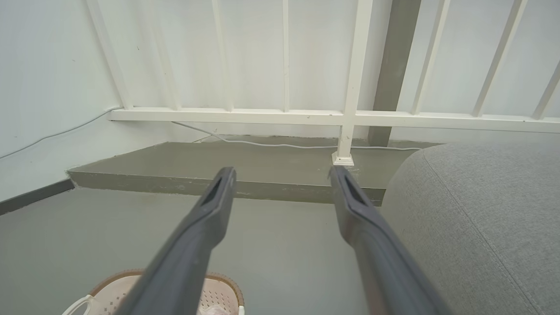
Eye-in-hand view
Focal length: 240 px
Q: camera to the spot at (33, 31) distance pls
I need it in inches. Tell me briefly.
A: That's 24.6 inches.
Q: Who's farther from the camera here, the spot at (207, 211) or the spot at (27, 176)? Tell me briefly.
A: The spot at (27, 176) is further.
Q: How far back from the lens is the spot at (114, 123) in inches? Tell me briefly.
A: 33.9 inches or so.
